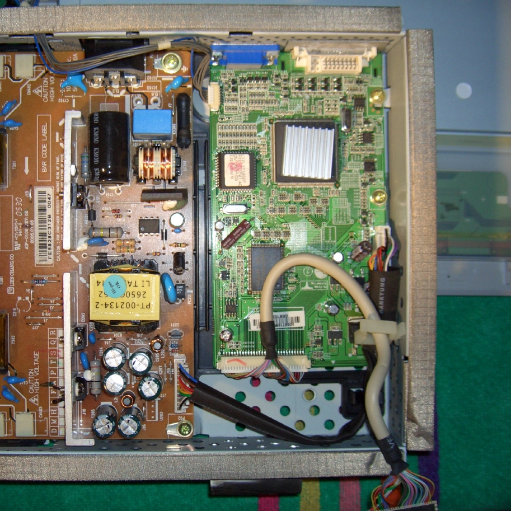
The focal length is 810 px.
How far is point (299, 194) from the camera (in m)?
0.356
